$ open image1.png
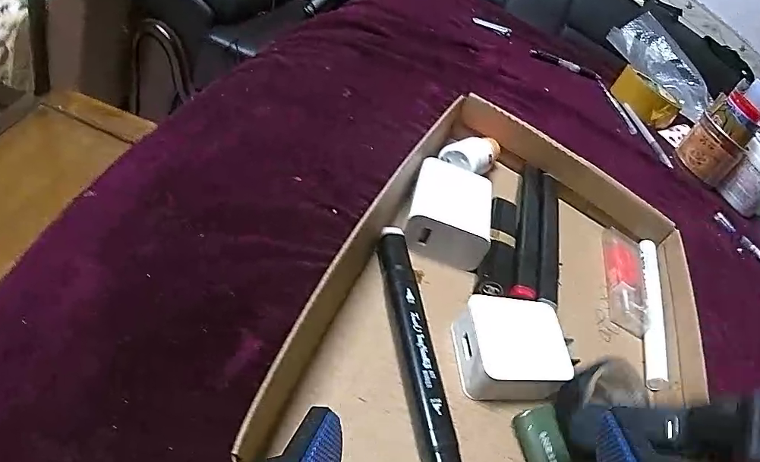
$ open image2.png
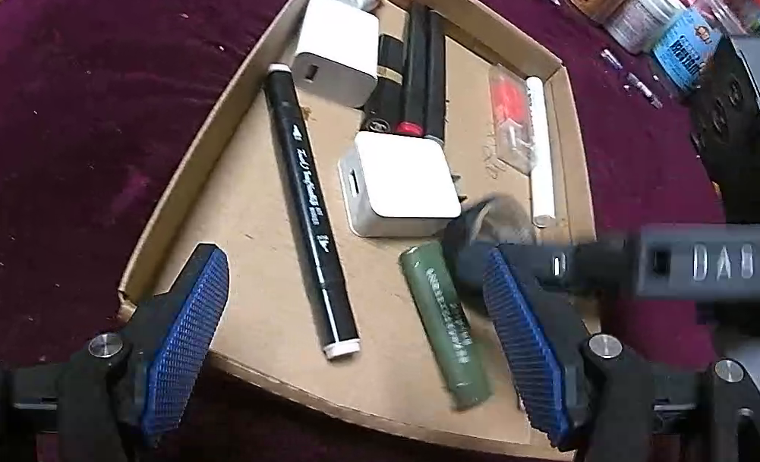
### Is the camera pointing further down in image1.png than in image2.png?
No.

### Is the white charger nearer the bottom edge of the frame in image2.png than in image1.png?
No.

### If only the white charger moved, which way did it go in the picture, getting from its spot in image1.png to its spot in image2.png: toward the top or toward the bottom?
Toward the top.

